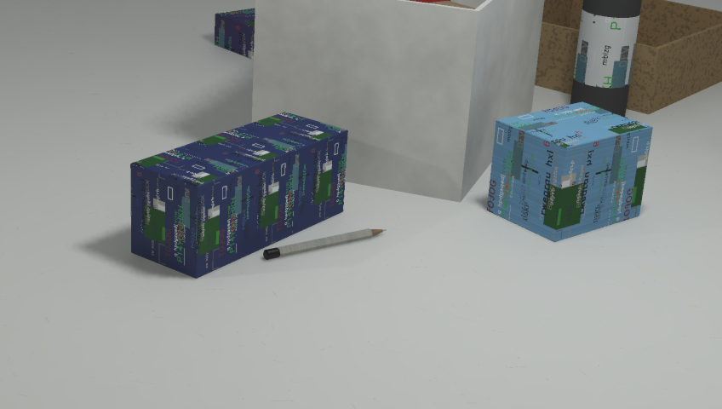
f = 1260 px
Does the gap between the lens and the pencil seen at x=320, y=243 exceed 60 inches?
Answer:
No.
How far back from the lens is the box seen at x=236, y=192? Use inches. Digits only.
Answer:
36.8
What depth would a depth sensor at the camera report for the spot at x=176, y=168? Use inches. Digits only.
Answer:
36.5
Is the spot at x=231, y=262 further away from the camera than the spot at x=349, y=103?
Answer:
No.
